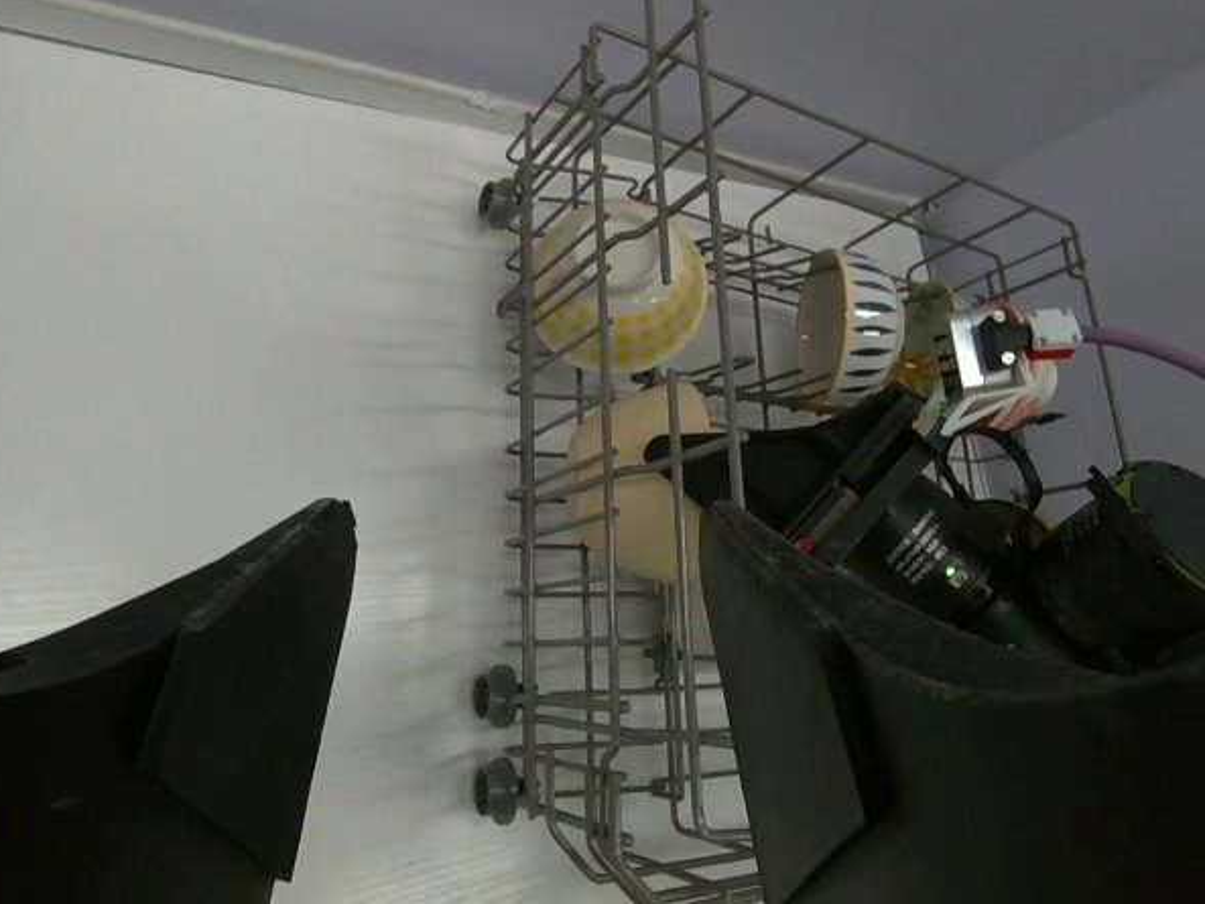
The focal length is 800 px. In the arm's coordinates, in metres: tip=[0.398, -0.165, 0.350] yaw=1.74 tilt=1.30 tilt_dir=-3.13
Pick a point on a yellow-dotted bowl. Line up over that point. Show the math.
Yellow-dotted bowl: at (657, 315)
Spot straight below the gripper: (249, 655)
Gap right in the image ≈ 0.180 m
Gap up in the image ≈ 0.188 m
Image right, in the arm's axes = (cos(yaw), sin(yaw)) = (cos(1.74), sin(1.74)) = (-0.168, 0.986)
Image up, in the arm's axes = (-sin(yaw), cos(yaw)) = (-0.986, -0.168)
Move = gap right × image right + gap up × image up = 0.180 × (-0.168, 0.986) + 0.188 × (-0.986, -0.168) = (-0.216, 0.146) m
New position = tip + move = (0.398, -0.165) + (-0.216, 0.146) = (0.182, -0.019) m
Distance to move = √((-0.216)² + 0.146²) = 0.261 m
Lined up before moving (within 0.02 m)? 0.261 ≥ 0.02, so no
